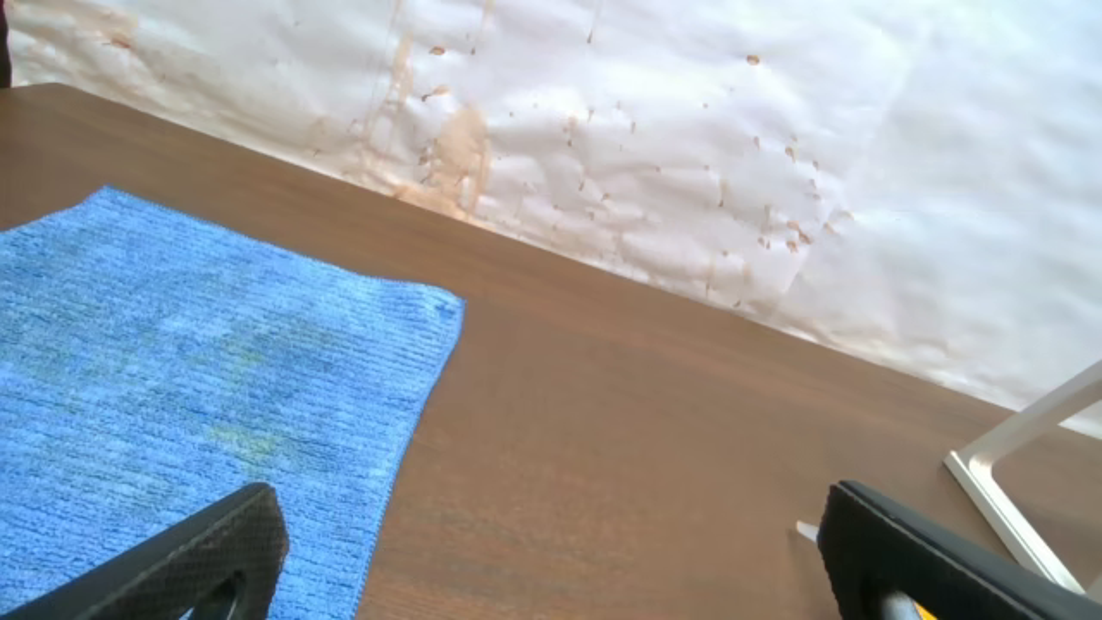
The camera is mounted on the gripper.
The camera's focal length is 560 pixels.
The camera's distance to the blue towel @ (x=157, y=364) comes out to 308 mm.
